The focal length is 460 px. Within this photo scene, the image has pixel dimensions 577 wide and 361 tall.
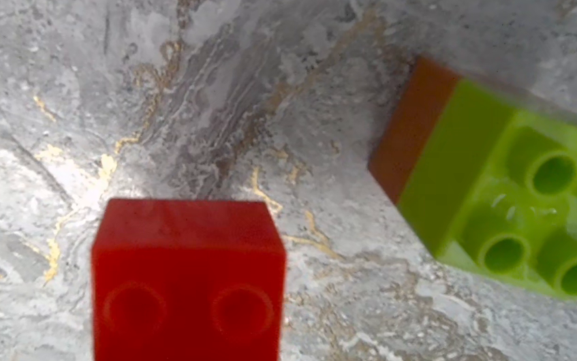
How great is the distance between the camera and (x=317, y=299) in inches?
5.88

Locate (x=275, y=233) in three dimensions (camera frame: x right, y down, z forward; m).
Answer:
(-0.003, 0.008, 0.080)

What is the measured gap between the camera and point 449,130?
105 mm

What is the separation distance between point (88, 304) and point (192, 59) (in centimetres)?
7.9

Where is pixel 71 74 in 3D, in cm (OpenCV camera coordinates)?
(-5.5, -2.5, 10.5)

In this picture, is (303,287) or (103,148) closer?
(103,148)

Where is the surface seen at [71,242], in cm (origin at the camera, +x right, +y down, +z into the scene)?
(-6.4, 1.7, 12.5)

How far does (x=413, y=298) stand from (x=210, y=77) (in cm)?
9.0

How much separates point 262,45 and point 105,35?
0.127 feet

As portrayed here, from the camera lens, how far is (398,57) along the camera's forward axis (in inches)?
4.75

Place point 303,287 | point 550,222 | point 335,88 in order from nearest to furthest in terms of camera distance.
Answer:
1. point 550,222
2. point 335,88
3. point 303,287

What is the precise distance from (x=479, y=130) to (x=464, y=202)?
1.3 centimetres

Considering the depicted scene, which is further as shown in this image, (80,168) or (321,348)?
(321,348)

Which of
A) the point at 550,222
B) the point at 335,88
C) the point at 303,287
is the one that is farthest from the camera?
the point at 303,287

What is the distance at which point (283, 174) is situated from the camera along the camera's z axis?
0.13 m

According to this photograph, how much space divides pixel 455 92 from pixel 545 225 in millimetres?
29

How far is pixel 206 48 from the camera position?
0.11m

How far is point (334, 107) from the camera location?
12.3 cm

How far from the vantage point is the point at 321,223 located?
138 millimetres

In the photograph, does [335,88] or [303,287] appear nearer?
[335,88]

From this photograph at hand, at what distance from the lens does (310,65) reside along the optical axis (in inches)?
4.61

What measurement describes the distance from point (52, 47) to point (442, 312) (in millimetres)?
136

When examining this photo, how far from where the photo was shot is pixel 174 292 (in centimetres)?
7.3
